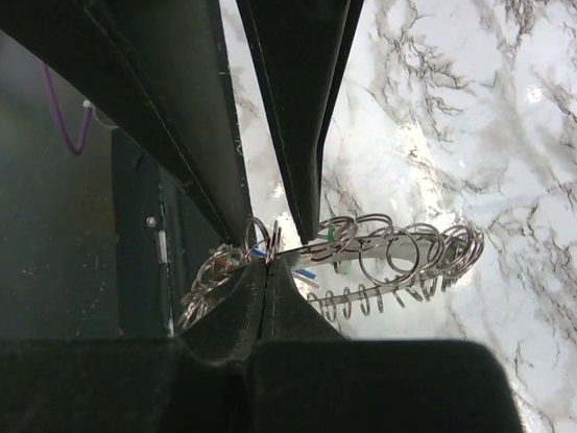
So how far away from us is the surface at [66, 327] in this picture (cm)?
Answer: roughly 44.1 centimetres
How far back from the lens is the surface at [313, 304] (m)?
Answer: roughly 0.371 metres
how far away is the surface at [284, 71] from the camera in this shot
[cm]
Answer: roughly 7.7 centimetres
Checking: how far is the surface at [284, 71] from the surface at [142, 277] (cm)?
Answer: roughly 39.4 centimetres
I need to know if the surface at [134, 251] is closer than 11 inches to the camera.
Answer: nope
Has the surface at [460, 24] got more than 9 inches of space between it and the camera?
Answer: yep
